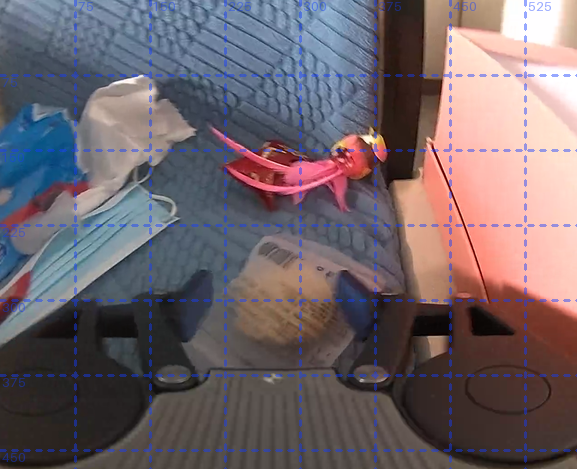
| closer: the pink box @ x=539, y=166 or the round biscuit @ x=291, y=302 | The pink box. |
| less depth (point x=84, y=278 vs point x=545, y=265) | Point x=545, y=265. |
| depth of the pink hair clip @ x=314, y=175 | 216 mm. |
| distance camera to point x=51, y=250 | 208 mm. |
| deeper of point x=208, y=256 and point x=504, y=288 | Point x=208, y=256. |
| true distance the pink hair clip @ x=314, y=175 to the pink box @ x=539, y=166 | 143 mm. |
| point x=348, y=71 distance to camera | 206 mm. |
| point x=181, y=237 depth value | 218 mm. |
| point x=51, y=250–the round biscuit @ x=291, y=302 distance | 184 mm. |
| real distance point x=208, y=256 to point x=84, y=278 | 90 mm. |
